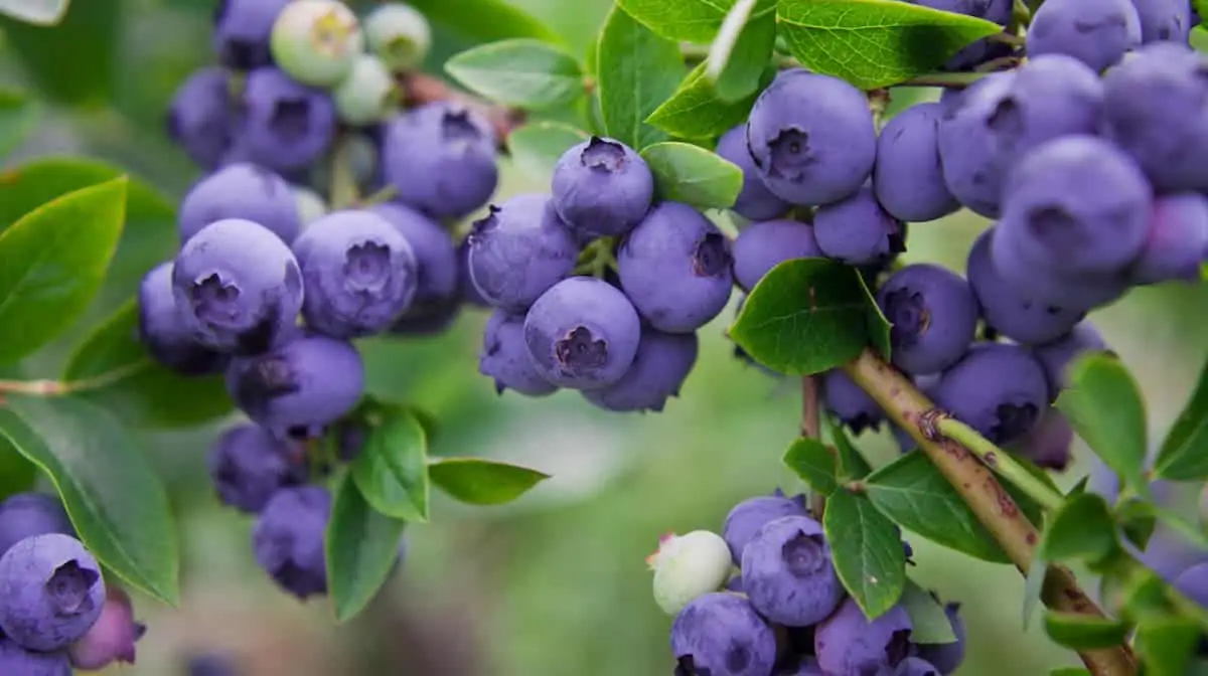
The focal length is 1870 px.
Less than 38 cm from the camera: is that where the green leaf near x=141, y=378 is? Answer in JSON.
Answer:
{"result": true}
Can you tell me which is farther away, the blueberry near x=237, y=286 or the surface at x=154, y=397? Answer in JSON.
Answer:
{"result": "surface at x=154, y=397"}
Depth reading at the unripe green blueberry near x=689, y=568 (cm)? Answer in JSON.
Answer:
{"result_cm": 21.9}
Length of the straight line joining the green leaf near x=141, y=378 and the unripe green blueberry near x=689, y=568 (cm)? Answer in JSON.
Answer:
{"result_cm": 8.6}
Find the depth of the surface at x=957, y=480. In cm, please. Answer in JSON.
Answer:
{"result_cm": 20.9}
